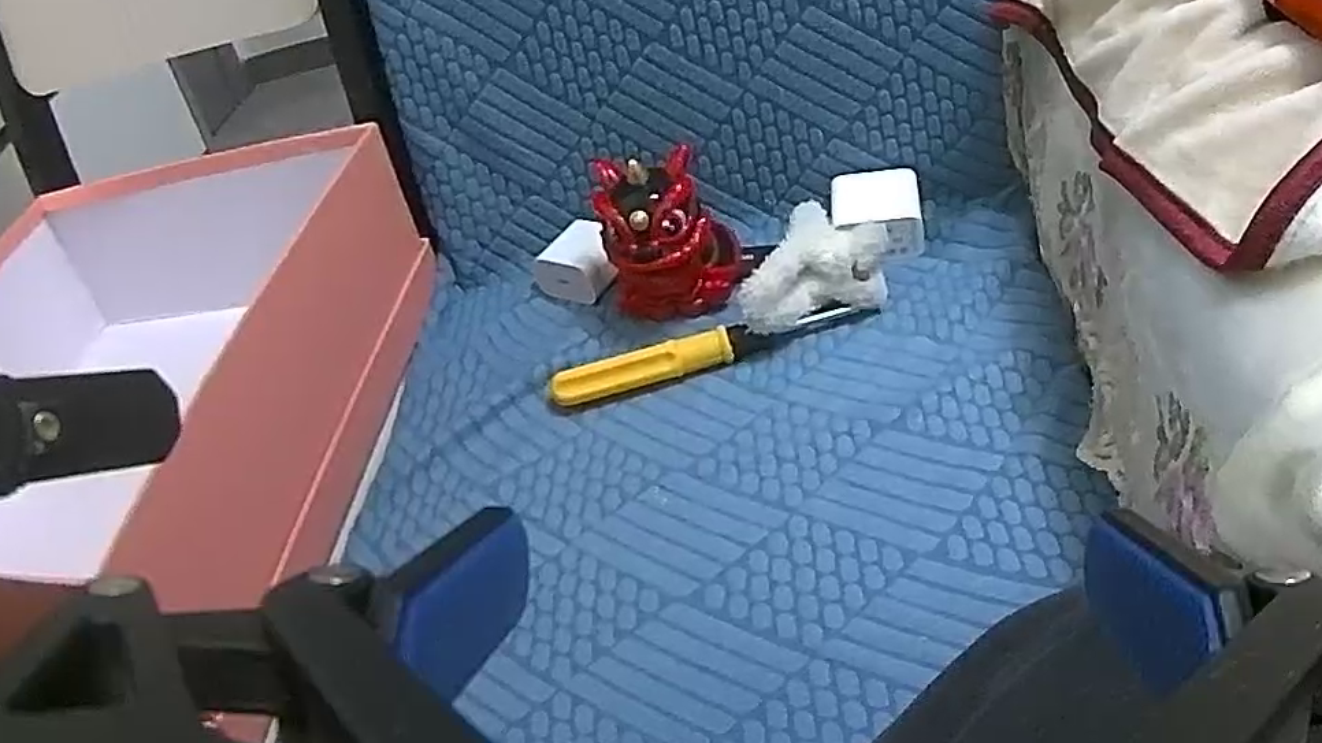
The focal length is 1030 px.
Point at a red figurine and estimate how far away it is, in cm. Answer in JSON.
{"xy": [672, 257], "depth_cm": 51.5}
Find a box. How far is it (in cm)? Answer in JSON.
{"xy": [270, 294], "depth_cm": 42.2}
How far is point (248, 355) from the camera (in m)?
0.400
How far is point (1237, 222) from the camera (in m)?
0.322
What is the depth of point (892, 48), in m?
0.555
